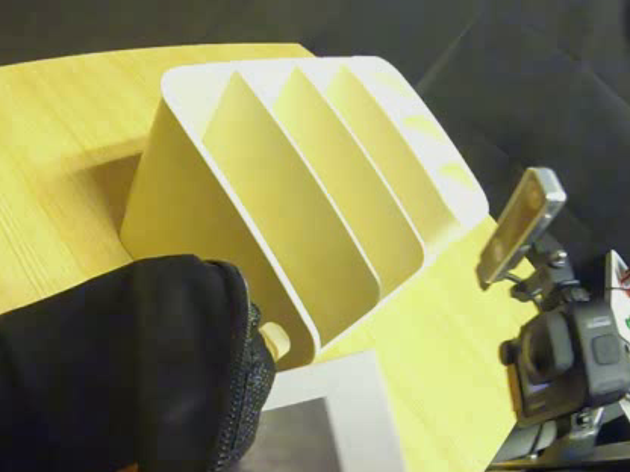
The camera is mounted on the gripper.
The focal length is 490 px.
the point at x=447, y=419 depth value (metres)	0.49
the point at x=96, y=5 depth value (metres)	0.51
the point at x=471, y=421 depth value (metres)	0.51
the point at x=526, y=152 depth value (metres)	1.14
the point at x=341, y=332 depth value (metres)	0.41
